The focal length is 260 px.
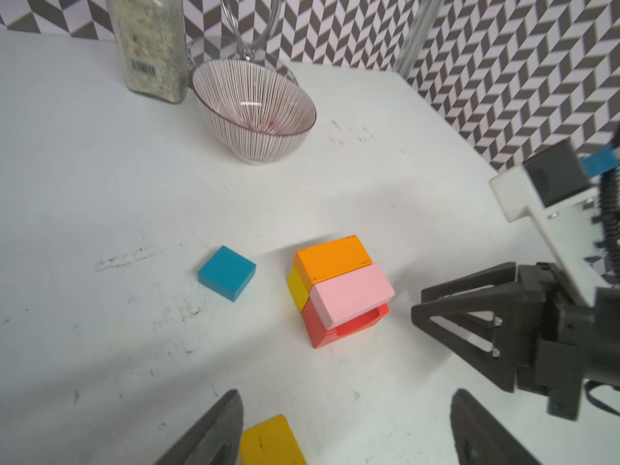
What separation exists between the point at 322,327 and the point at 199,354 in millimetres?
84

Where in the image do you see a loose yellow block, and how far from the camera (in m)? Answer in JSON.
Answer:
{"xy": [269, 441], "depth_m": 0.151}

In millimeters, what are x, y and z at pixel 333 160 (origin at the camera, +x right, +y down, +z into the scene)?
(37, -89, 357)

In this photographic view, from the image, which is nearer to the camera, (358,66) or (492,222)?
(492,222)

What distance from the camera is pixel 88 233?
0.213 meters

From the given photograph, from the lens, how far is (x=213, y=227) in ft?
0.798

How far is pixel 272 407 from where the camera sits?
16.9 centimetres

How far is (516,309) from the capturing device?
136 mm

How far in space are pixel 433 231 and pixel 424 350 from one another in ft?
0.526

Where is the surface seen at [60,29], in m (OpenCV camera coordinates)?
(-0.278, -0.212, 0.360)

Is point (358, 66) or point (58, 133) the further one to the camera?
point (358, 66)

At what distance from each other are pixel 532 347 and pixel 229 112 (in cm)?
33.0

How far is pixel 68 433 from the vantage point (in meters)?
0.145

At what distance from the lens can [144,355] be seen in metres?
0.173

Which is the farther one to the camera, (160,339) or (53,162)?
(53,162)

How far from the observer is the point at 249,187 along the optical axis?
0.284m

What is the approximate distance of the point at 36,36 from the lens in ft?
1.085

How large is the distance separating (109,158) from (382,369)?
0.952 feet
